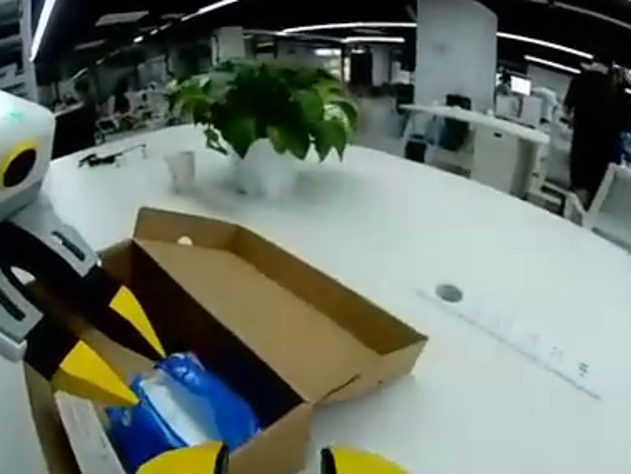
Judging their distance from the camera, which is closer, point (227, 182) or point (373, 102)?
point (227, 182)

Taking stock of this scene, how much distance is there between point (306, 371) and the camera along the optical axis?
0.230 meters

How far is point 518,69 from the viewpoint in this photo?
498.5 centimetres

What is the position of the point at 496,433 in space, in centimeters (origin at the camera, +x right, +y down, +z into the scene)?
(17.1, 16.9, 25.5)

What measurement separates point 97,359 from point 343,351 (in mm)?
213

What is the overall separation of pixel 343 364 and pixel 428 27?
599.5 cm

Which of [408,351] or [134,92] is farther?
[134,92]

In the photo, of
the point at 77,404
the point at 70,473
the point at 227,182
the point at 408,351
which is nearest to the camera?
the point at 70,473

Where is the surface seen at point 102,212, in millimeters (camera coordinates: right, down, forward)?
(-450, -64, 659)

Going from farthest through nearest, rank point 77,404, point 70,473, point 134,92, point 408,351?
1. point 134,92
2. point 408,351
3. point 77,404
4. point 70,473

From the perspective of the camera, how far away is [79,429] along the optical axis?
16.9cm

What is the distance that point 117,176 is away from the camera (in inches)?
36.01

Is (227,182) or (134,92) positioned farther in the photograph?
(134,92)

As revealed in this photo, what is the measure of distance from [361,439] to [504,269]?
0.393m

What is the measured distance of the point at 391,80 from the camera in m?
5.638

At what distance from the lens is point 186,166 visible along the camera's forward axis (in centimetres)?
76.0

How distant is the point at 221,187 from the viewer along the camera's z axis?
78.3cm

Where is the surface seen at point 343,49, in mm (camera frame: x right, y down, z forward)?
(582, -3426, 5787)

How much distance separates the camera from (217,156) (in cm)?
106.8

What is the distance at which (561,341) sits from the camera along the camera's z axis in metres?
0.365

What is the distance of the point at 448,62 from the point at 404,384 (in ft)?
18.920

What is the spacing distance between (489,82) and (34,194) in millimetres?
5866

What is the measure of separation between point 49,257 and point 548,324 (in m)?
0.535
